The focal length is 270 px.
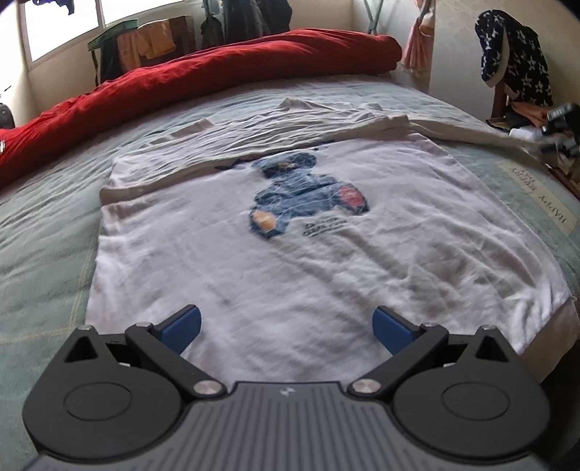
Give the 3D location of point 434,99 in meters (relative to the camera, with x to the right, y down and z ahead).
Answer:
(0.373, -0.363, 0.534)

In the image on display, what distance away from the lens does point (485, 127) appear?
406 millimetres

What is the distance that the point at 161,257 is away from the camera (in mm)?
198

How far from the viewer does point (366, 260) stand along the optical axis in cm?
18.2

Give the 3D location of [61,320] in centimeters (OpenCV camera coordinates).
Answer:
(-18.6, 6.4, 15.7)

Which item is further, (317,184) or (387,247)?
(317,184)

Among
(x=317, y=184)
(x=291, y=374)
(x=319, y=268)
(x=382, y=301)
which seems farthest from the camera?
(x=317, y=184)

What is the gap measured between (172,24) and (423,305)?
1.945 m

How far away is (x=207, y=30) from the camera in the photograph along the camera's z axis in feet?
4.551

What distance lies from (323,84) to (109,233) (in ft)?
1.992

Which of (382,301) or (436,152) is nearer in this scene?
(382,301)

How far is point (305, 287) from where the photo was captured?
0.559ft

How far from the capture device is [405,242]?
0.192 m

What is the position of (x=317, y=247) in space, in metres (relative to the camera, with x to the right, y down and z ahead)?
(0.022, 0.003, 0.193)

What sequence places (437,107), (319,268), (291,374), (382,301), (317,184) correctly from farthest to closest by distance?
(437,107), (317,184), (319,268), (382,301), (291,374)

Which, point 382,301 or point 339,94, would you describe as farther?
point 339,94

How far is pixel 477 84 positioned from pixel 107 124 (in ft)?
5.828

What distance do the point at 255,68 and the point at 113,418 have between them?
0.756m

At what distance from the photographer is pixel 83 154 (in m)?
0.442

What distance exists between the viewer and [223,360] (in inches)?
5.46

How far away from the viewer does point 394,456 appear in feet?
0.119

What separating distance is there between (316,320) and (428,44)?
2091mm

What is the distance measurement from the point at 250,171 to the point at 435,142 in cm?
27.6
